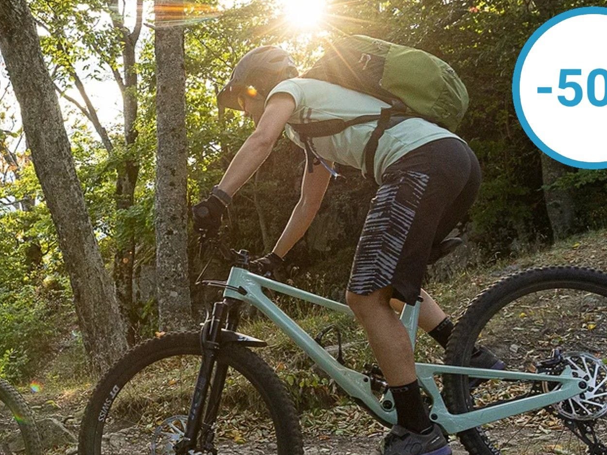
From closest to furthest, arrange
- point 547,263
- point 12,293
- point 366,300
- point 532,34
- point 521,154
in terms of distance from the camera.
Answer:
point 366,300, point 547,263, point 532,34, point 521,154, point 12,293

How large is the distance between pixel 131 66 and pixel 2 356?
10.7 m

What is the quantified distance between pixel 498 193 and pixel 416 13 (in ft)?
12.1

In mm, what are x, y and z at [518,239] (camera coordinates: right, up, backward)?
(4085, -226, -13439)

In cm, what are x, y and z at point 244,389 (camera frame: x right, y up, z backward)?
(-31, -85, -361)

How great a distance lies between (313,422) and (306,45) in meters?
9.68

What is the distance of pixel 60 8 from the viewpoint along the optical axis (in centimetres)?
1453

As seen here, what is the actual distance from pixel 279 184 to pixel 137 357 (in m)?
12.2

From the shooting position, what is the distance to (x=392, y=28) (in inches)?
480

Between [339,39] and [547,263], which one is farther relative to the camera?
[547,263]

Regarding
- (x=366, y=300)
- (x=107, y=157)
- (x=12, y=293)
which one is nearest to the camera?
(x=366, y=300)

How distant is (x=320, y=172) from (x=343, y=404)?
8.62 ft

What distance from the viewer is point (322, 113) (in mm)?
3103

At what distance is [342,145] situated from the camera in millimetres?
3222

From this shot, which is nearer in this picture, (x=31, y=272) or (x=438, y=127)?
(x=438, y=127)

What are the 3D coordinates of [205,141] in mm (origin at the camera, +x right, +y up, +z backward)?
(-2135, 1883, -14884)

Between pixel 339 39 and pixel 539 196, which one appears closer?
pixel 339 39

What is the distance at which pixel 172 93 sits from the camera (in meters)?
10.6

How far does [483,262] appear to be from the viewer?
12.6 meters

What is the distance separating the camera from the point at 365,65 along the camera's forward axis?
319 centimetres

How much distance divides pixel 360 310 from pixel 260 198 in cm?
1245

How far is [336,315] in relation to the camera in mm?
5320

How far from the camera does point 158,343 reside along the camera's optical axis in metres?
3.18
